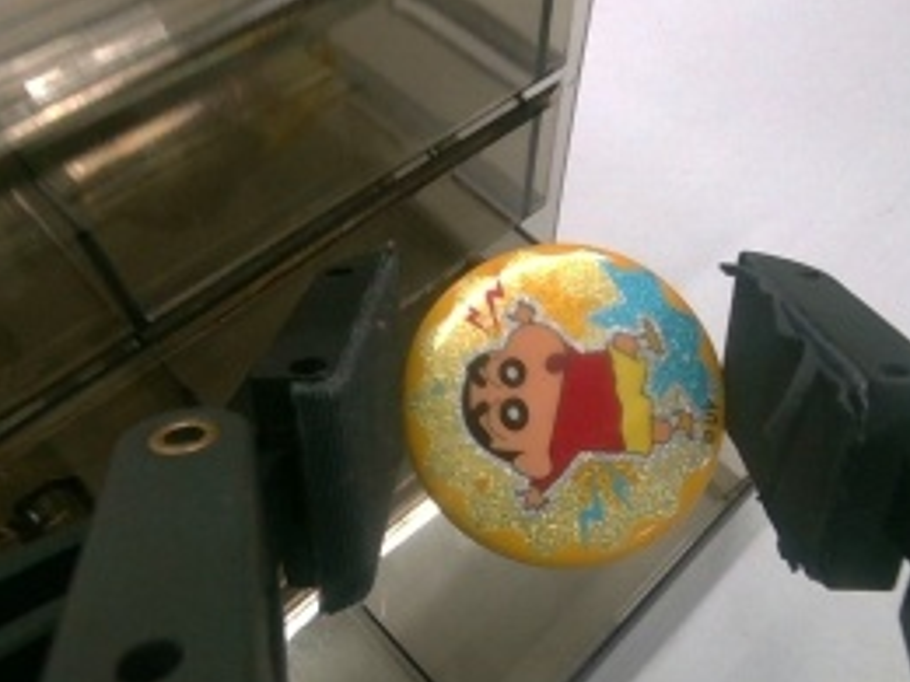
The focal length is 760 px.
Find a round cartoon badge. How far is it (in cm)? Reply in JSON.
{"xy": [561, 368], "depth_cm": 10.3}
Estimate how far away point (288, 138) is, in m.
0.09
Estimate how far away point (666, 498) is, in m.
0.10
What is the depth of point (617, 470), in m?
0.10
